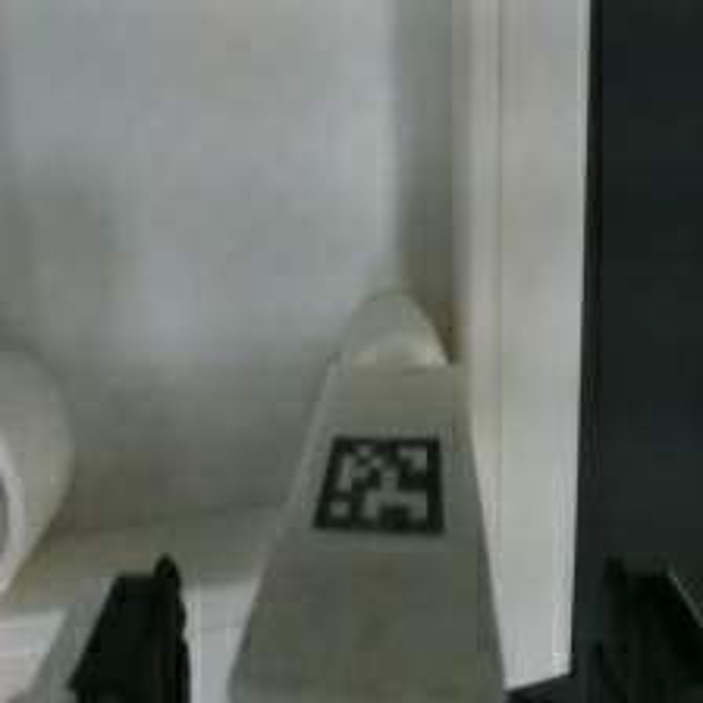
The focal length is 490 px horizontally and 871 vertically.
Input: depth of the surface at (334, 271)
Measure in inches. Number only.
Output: 5.9
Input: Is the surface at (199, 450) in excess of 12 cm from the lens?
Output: Yes.
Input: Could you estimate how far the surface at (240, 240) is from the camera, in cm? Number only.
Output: 14.7
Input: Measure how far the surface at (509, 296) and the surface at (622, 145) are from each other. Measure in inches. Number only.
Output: 2.1
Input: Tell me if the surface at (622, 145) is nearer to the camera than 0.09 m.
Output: No.
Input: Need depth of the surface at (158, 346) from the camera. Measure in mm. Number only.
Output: 151
